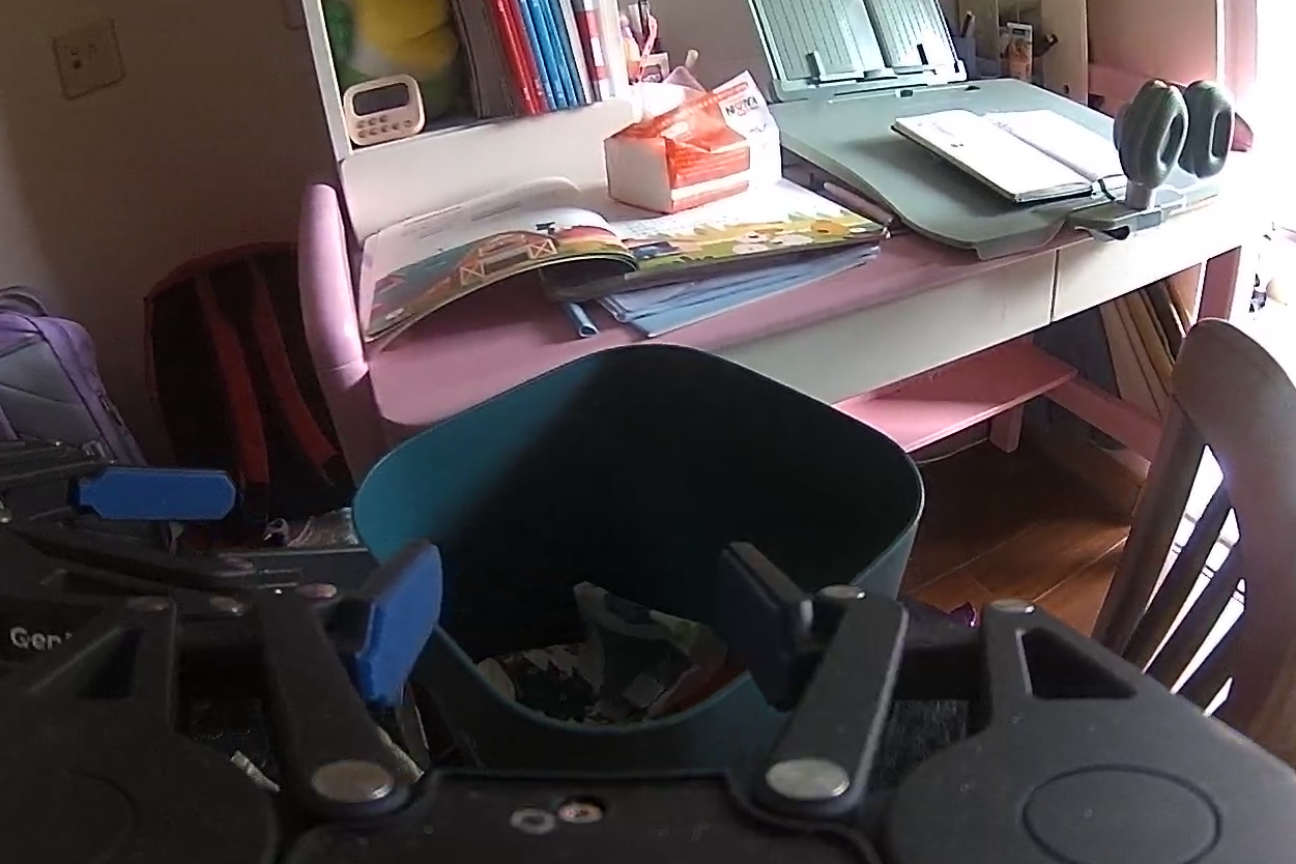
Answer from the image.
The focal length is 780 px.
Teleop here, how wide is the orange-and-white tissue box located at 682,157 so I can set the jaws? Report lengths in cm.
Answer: 8.4
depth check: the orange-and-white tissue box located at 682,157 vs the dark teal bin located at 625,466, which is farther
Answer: orange-and-white tissue box
